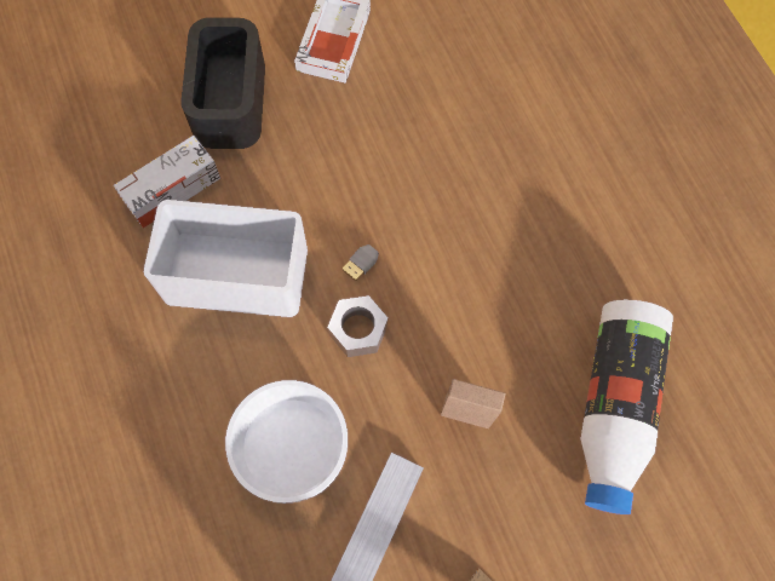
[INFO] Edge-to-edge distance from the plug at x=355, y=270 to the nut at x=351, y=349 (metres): 0.019
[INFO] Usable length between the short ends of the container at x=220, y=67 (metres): 0.077
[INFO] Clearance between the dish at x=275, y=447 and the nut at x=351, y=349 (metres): 0.036
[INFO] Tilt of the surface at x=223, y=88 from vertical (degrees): 90
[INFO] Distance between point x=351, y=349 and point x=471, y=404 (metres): 0.102
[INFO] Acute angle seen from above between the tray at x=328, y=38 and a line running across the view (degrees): 75
